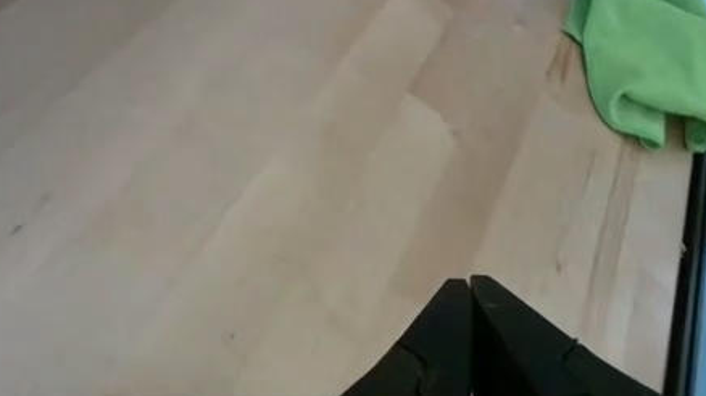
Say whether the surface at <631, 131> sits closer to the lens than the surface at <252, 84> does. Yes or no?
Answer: No
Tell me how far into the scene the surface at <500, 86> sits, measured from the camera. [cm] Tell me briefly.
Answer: Depth: 42.5 centimetres.
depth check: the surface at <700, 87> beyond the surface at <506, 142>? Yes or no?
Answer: Yes
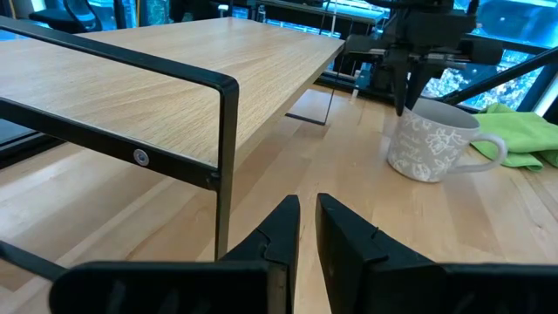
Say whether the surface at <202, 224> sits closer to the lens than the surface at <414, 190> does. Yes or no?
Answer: Yes
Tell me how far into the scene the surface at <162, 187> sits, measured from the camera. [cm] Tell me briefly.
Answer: Depth: 32.6 centimetres.
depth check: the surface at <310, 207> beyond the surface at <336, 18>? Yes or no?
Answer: No
